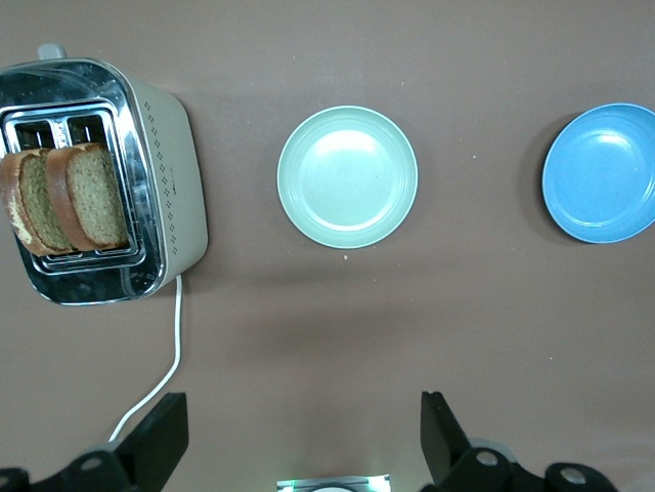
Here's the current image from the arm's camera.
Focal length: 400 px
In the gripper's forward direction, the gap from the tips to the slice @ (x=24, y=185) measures 8 inches.
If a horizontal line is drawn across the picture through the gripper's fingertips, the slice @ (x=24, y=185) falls above it.
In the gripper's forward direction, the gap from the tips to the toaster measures 9 inches.
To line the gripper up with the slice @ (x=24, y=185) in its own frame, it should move 11 inches to the left and 4 inches up.
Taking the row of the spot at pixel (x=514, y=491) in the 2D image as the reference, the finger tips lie above it.
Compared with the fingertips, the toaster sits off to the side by 10 inches to the left.
